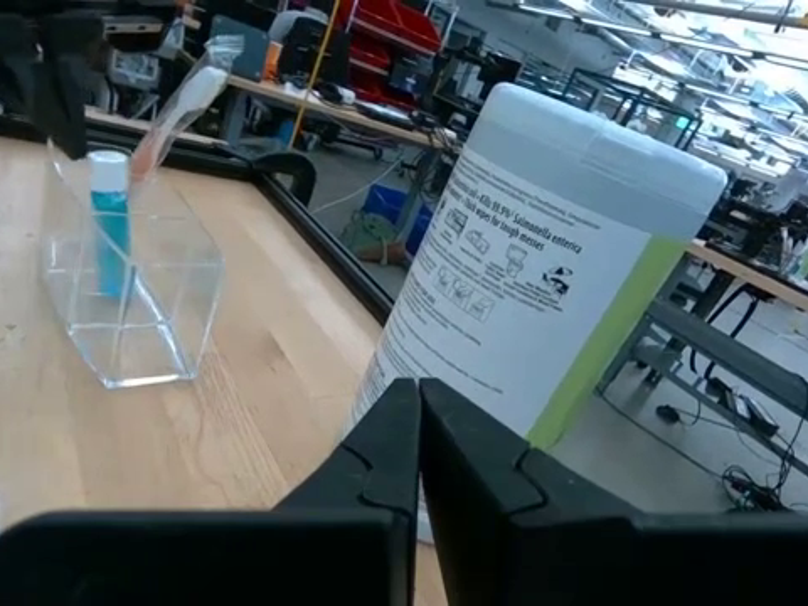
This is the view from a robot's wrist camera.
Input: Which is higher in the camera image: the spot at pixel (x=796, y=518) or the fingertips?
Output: The fingertips are higher in the camera image.
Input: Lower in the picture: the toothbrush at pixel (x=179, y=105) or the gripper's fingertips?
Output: In the picture, the gripper's fingertips appear lower than the toothbrush at pixel (x=179, y=105).
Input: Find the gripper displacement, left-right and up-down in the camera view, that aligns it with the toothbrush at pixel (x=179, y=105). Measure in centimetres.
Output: Depth aside, aligning with the toothbrush at pixel (x=179, y=105) needs a move of 12.2 cm left and 5.4 cm up.
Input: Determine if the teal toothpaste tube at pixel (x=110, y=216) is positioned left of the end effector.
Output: Yes.
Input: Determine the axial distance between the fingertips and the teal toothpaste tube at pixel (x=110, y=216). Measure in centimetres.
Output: Counting only the direction the gripper points, the teal toothpaste tube at pixel (x=110, y=216) is ahead of the jaw tips by 22.0 cm.
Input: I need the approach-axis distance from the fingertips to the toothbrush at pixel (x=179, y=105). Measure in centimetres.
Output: The forward offset of the toothbrush at pixel (x=179, y=105) from the gripper's fingertips along the tool axis is 25.3 cm.
